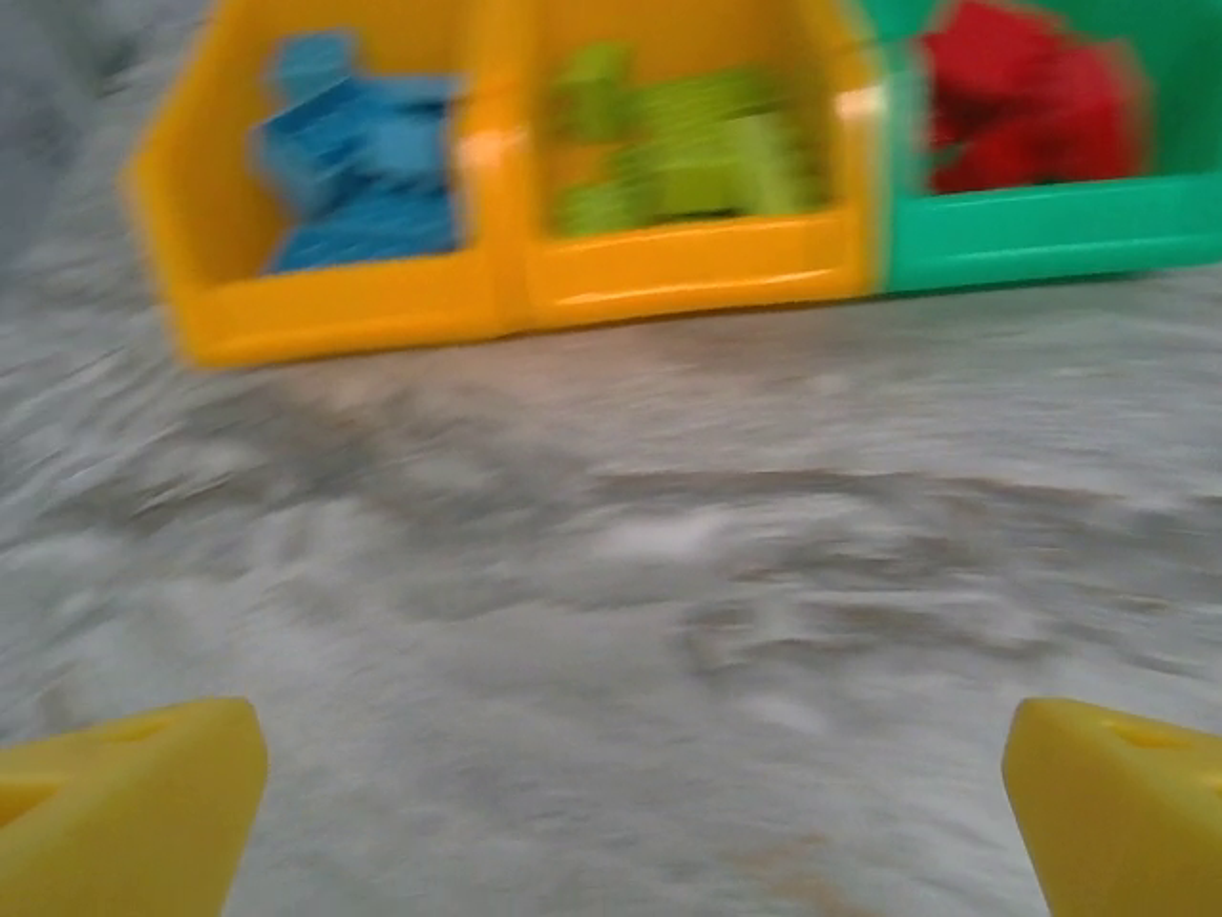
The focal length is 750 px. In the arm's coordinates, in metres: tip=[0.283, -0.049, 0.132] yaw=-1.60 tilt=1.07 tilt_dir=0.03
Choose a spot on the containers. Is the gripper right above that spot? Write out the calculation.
Containers: at (669, 287)
Where the gripper would land: (677, 868)
Gap right in the picture ~ 0.005 m
Gap up in the picture ~ 0.167 m
Picture right, in the arm's axes = (cos(yaw), sin(yaw)) = (cos(-1.60), sin(-1.60)) = (-0.029, -1.000)
Picture up, in the arm's axes = (-sin(yaw), cos(yaw)) = (1.000, -0.029)
Move = gap right * picture right + gap up * picture up = 0.005 * (-0.029, -1.000) + 0.167 * (1.000, -0.029) = (0.167, -0.010) m
New position = tip + move = (0.283, -0.049) + (0.167, -0.010) = (0.450, -0.059) m
Distance to move = sqrt(0.167**2 + (-0.010)**2) = 0.167 m
Lined up (within 0.02 m)? 0.167 >= 0.02, so no
